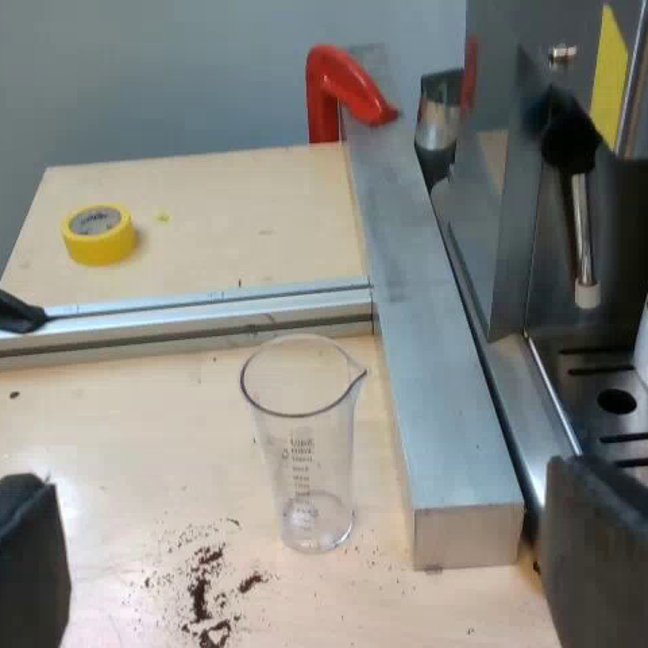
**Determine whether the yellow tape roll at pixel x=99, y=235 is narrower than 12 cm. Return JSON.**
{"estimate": true}

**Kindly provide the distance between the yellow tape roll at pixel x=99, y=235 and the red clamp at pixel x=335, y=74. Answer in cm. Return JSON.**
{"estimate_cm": 24.4}

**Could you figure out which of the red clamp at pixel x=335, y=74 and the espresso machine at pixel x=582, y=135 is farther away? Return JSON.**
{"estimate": "red clamp"}

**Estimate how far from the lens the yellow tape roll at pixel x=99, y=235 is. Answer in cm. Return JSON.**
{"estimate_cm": 62.9}

